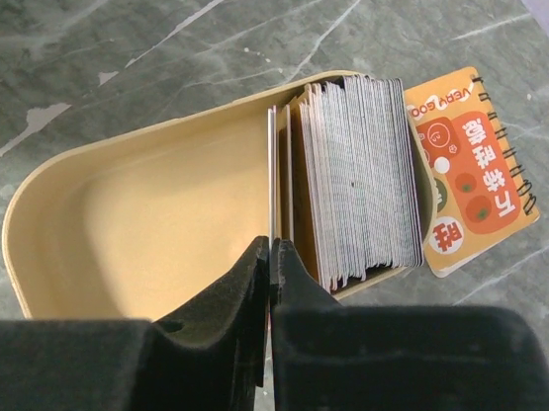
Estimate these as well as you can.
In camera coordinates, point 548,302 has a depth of 27.1 centimeters.
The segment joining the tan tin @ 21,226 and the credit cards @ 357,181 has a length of 15.0 centimeters.
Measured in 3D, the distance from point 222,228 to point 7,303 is 10.7 centimeters.
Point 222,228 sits 22.8 centimeters from the camera.
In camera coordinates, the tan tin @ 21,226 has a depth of 19.3 centimeters.
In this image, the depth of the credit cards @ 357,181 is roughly 18.7 centimeters.
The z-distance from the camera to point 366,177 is 18.8 centimeters.
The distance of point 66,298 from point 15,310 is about 2.5 centimeters.
